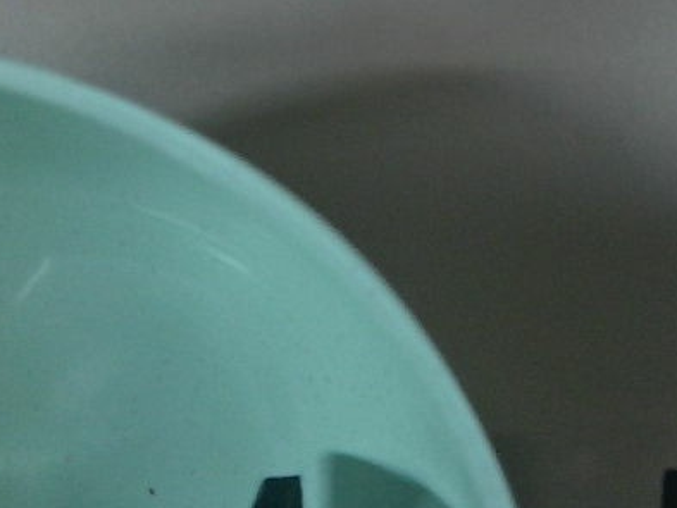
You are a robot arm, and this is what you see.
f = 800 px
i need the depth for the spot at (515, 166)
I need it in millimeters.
153 millimeters

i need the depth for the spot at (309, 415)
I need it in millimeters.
157 millimeters

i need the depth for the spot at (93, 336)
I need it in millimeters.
163 millimeters

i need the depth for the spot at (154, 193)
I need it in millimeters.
152 millimeters

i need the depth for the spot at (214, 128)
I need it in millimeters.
160 millimeters

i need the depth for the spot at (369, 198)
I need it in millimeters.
158 millimeters

